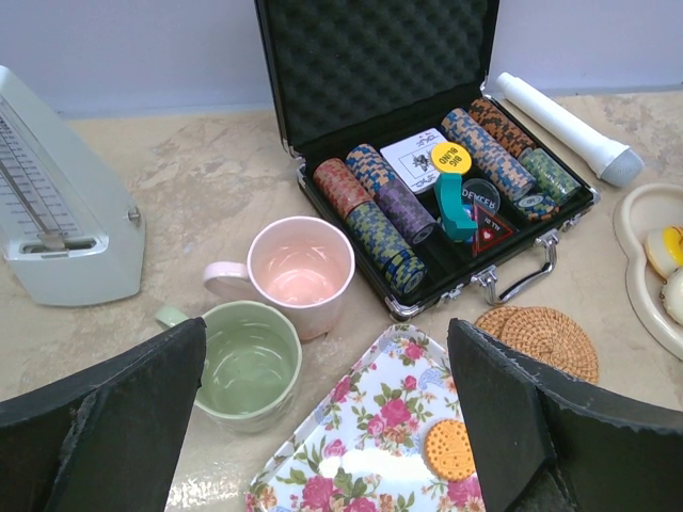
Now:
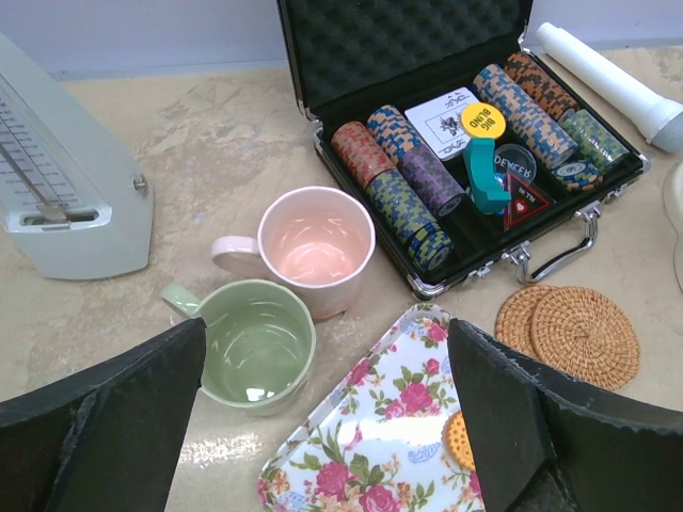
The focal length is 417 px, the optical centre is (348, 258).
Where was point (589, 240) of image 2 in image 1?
[550, 264]
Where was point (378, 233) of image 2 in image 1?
[357, 259]
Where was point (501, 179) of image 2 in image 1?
[468, 210]
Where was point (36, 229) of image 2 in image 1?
[35, 257]
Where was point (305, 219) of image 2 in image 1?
[290, 246]
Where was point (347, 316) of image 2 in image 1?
[329, 337]
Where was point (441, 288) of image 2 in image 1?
[416, 309]
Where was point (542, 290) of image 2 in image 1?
[509, 311]
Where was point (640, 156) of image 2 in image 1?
[591, 189]
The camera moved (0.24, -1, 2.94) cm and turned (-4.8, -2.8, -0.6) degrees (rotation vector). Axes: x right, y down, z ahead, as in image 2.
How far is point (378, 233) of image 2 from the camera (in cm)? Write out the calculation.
Same point in image 1: (357, 259)
Lens distortion: small
With the camera's turn undone = (357, 259) rotated by (4.8, 2.8, 0.6) degrees = (378, 224)
Parallax in y = 224 − 233 = -9 px, too small to triangulate
Depth ≈ 38.4 cm
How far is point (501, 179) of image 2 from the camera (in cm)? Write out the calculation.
Same point in image 1: (468, 210)
Lens distortion: small
With the camera's turn undone = (468, 210) rotated by (4.8, 2.8, 0.6) degrees = (493, 175)
Parallax in x = 493 − 501 = -8 px, too small to triangulate
Depth ≈ 42.5 cm
